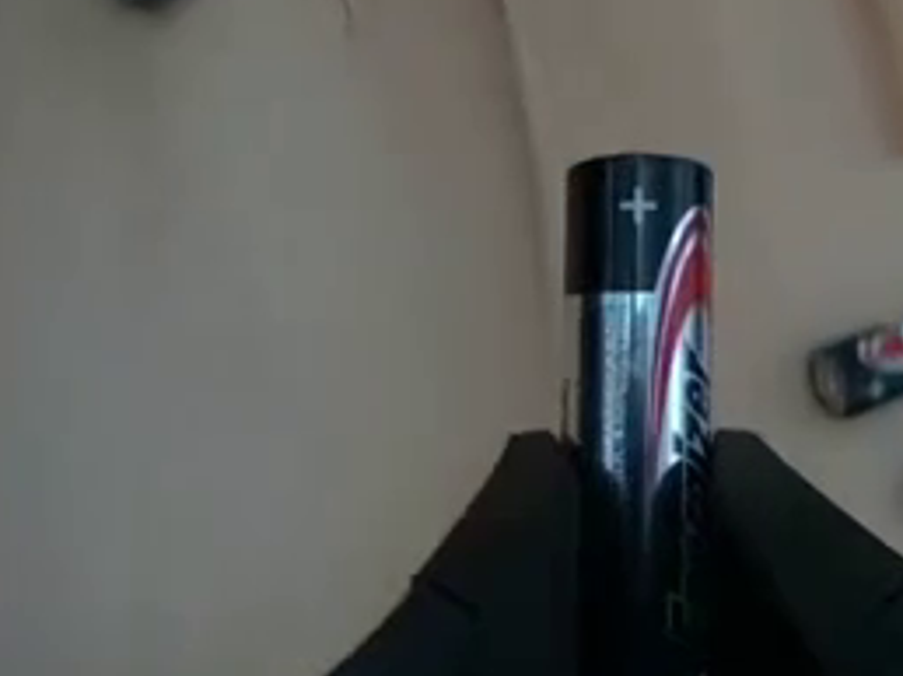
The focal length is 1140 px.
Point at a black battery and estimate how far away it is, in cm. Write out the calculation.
Position in the image: (635, 401)
Opposite edges: (565, 429), (712, 429)
Apparent span = 712 − 565 = 147 px
True span ≈ 1.2 cm
Depth = focal length × true span ÷ apparent span = 1140 × 1.2 ÷ 147 = 9.3 cm
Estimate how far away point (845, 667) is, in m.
0.063
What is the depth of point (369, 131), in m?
0.214
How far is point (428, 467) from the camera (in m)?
0.197
